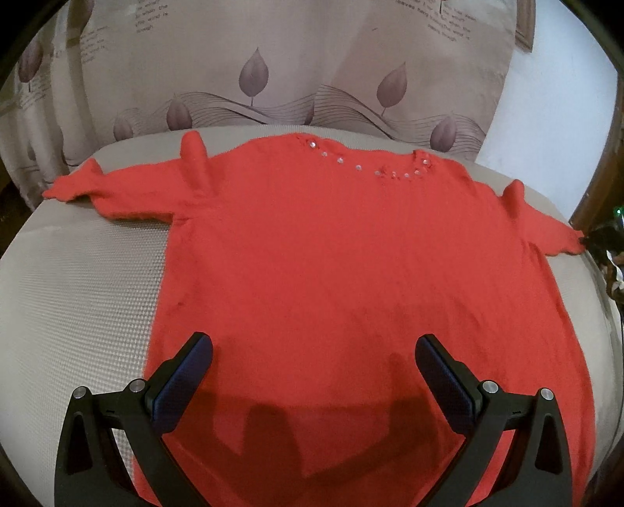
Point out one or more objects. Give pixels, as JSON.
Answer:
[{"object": "beige textured cushion", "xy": [78, 296]}]

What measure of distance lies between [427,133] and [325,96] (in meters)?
0.205

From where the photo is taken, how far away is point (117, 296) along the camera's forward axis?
0.130m

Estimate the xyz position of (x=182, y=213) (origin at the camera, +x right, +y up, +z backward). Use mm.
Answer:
(-108, 41, -175)

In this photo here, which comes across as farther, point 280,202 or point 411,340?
point 280,202

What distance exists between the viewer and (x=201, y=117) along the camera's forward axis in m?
0.350

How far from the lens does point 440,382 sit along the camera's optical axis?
0.077 m

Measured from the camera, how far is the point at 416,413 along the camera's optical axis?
0.326 feet

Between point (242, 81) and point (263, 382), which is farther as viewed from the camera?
point (242, 81)

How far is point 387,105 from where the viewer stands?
1.079ft

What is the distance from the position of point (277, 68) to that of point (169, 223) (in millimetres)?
321

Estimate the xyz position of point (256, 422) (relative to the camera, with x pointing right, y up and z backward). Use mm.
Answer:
(-26, -75, -92)

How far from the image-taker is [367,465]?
8.1cm

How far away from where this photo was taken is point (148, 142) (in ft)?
1.035

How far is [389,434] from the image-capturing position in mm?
92

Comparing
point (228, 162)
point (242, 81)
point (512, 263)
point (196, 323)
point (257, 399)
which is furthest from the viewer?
point (242, 81)

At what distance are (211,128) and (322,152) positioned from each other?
23.3 cm

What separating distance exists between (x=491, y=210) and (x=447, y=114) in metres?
0.229
